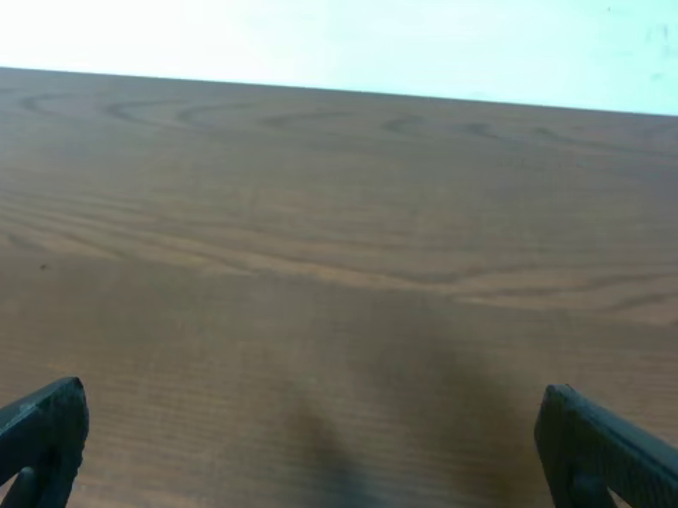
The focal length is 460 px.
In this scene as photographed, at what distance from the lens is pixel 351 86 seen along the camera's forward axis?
0.59 m

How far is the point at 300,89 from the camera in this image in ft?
1.92

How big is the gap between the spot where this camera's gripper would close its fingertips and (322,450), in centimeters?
15.8

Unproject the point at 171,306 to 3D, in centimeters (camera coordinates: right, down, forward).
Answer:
(-11.4, 3.6, 30.4)

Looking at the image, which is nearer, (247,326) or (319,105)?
(247,326)

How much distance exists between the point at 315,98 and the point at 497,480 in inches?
18.43

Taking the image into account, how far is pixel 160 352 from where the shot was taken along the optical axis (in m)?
0.28

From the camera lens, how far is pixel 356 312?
1.015 ft

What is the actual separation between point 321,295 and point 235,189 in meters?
0.15

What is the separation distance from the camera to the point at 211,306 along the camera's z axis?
306 mm

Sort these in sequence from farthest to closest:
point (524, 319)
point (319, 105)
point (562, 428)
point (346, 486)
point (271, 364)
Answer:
point (319, 105), point (524, 319), point (271, 364), point (346, 486), point (562, 428)

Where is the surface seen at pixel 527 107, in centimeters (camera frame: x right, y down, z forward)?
(22.8, -17.7, 56.7)

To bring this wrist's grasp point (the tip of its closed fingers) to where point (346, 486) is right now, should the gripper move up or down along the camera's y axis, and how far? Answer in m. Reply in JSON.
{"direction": "down", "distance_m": 0.080}

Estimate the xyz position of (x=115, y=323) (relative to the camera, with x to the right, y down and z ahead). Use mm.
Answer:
(-147, 46, 291)

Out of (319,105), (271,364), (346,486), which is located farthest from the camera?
(319,105)

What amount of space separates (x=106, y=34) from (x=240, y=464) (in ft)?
1.92

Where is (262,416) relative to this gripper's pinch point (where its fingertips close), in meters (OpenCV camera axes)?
(-0.037, 0.055, 0.155)

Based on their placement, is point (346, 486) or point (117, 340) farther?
point (117, 340)

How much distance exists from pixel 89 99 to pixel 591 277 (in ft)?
1.86

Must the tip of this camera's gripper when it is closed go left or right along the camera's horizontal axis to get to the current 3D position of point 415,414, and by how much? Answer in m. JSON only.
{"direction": "right", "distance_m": 0.048}

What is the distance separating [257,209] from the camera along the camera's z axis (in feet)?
1.28

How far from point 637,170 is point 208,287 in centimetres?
42.7

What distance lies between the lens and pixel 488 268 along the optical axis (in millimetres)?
347

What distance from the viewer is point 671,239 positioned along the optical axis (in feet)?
1.26

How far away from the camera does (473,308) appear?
317mm

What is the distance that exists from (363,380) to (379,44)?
43.1 cm

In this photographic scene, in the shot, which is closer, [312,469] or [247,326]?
[312,469]
